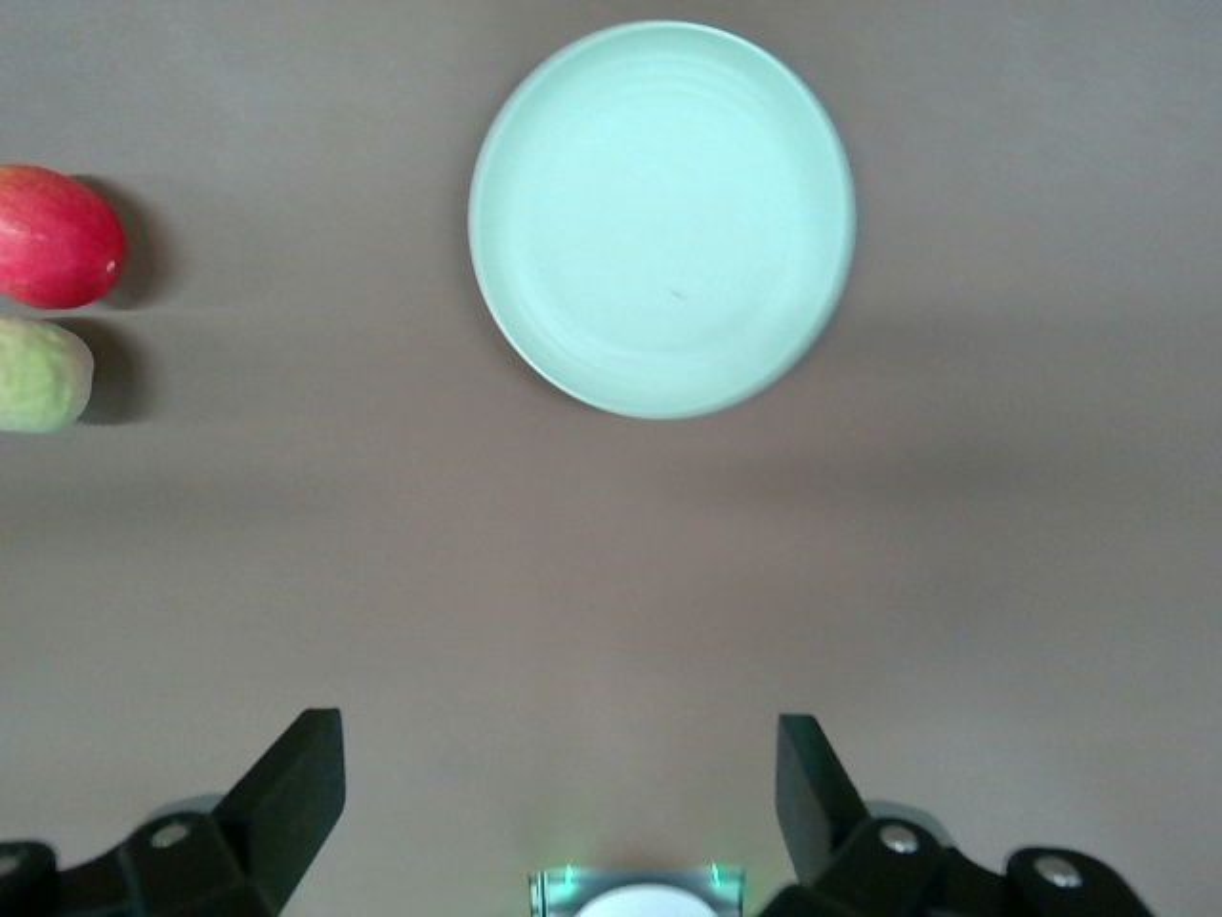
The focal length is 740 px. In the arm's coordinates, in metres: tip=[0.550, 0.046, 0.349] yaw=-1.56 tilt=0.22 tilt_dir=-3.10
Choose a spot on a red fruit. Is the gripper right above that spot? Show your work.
Red fruit: pixel (62, 237)
Where the gripper would land: (588, 381)
Offset right in the image ≈ -0.286 m
Offset up in the image ≈ 0.096 m
Image right, in the arm's axes = (cos(yaw), sin(yaw)) = (cos(-1.56), sin(-1.56)) = (0.011, -1.000)
Image up, in the arm's axes = (-sin(yaw), cos(yaw)) = (1.000, 0.011)
Move = offset right × image right + offset up × image up = -0.286 × (0.011, -1.000) + 0.096 × (1.000, 0.011) = (0.093, 0.287) m
Goal = tip + move = (0.550, 0.046) + (0.093, 0.287) = (0.643, 0.333) m
Distance to move = √(0.093² + 0.287²) = 0.302 m
Lined up (within 0.02 m)? 0.302 ≥ 0.02, so no
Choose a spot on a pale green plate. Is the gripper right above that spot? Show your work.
Pale green plate: pixel (659, 228)
Where the gripper would land: (588, 381)
Offset right in the image ≈ 0.046 m
Offset up in the image ≈ 0.094 m
Image right, in the arm's axes = (cos(yaw), sin(yaw)) = (cos(-1.56), sin(-1.56)) = (0.011, -1.000)
Image up, in the arm's axes = (-sin(yaw), cos(yaw)) = (1.000, 0.011)
Move = offset right × image right + offset up × image up = 0.046 × (0.011, -1.000) + 0.094 × (1.000, 0.011) = (0.095, -0.045) m
Goal = tip + move = (0.550, 0.046) + (0.095, -0.045) = (0.645, 0.001) m
Distance to move = √(0.095² + (-0.045)²) = 0.105 m
Lined up (within 0.02 m)? 0.105 ≥ 0.02, so no
